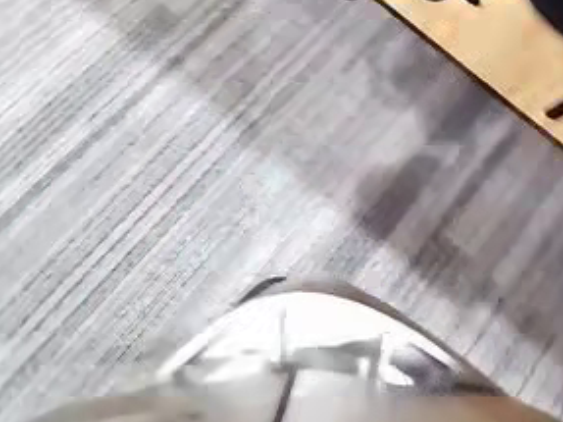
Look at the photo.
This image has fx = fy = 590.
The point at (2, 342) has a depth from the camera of fifty-nine centimetres.
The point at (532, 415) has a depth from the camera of sixteen centimetres.
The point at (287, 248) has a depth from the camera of sixty-one centimetres.
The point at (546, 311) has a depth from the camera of sixty-one centimetres.
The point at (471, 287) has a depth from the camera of sixty-two centimetres.
